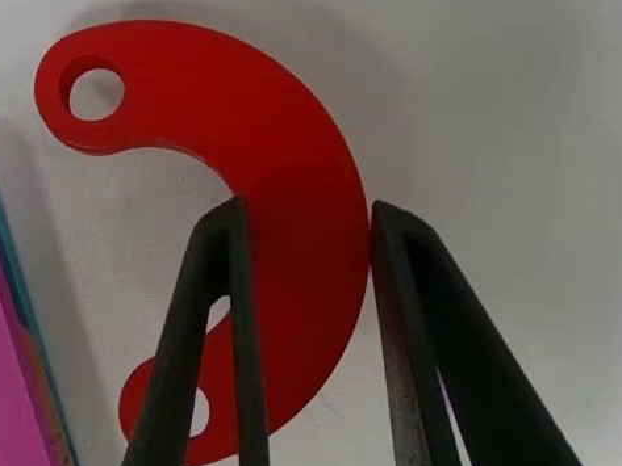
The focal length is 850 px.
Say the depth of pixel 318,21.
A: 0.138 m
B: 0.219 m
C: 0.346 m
A
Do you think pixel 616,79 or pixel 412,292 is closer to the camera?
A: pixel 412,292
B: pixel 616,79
A
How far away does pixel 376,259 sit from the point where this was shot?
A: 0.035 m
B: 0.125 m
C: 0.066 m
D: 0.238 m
B
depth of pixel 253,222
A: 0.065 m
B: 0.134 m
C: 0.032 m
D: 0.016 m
B
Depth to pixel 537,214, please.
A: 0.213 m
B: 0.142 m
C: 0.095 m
B
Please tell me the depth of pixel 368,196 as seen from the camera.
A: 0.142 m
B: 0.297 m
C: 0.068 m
A
